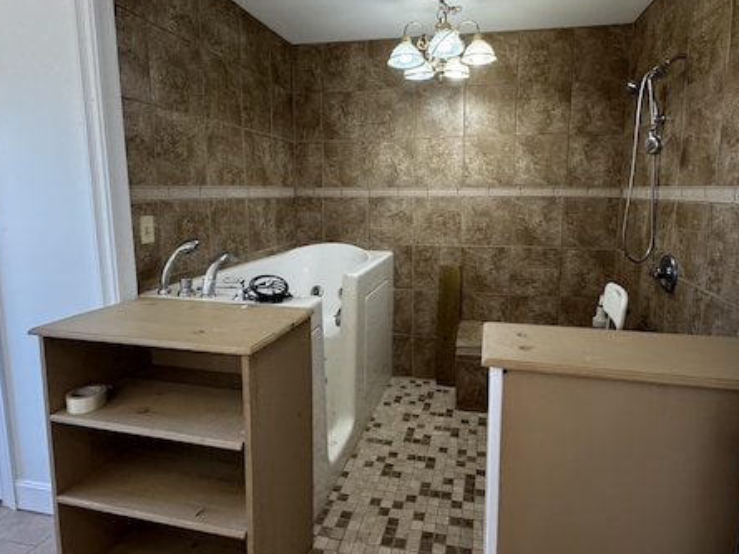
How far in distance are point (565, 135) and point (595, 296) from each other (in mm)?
1083

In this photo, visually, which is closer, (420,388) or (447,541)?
(447,541)

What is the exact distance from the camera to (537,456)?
998 millimetres

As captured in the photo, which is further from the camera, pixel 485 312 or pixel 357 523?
pixel 485 312

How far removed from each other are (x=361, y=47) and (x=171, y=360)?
2.35m

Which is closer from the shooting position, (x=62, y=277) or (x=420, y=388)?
(x=62, y=277)

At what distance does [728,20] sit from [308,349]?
74.9 inches

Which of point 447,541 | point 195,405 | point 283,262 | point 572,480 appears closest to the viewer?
point 572,480

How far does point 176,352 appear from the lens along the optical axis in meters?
1.62

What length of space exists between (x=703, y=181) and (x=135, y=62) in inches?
90.7

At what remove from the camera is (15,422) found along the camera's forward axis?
191 centimetres

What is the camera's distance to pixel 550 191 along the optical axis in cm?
266

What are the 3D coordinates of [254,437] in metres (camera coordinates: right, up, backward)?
(-0.30, -0.42, -1.20)

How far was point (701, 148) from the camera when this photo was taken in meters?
1.53

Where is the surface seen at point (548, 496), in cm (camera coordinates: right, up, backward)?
(43, -52, -101)

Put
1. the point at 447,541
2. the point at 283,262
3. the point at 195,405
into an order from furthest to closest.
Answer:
the point at 283,262
the point at 447,541
the point at 195,405

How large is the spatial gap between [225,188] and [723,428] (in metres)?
2.31

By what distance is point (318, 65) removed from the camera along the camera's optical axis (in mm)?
2957

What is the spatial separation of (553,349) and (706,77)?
138 cm

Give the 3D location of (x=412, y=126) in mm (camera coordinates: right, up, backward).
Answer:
(309, 1046, -2823)

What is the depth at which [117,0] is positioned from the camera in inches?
63.6

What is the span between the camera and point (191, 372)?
1.63m

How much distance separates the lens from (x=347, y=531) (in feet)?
5.76
